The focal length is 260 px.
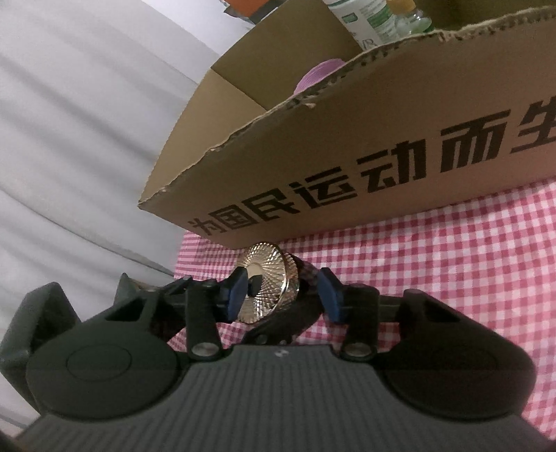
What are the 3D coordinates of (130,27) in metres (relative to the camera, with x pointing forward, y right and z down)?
(0.973, -0.841, -1.055)

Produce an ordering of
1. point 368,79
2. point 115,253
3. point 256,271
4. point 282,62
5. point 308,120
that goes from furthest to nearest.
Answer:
point 115,253 > point 282,62 > point 256,271 > point 308,120 > point 368,79

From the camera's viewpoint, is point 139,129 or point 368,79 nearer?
point 368,79

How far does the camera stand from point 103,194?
98.7 cm

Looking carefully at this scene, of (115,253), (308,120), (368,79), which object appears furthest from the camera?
(115,253)

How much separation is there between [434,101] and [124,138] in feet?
4.397

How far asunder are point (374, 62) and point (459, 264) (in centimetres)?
11.1

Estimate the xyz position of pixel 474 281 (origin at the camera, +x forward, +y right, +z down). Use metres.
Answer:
(0.104, 0.100, 0.033)

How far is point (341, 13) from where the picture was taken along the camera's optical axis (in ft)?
0.549

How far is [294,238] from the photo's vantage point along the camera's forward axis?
21.2cm

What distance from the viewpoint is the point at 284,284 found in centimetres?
13.6

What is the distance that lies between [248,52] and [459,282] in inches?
12.24

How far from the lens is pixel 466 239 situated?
11.6 centimetres

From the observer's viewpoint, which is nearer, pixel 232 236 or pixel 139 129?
pixel 232 236

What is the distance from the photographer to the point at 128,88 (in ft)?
3.485

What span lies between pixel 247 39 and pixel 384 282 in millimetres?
287

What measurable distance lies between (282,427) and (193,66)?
1.589 m

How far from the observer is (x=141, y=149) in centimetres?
113.4

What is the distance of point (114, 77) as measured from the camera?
0.996 metres

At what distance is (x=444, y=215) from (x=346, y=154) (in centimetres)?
7.7

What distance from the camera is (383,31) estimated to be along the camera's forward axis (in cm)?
17.1

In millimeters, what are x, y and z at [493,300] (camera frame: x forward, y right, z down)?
(91, 105, 42)
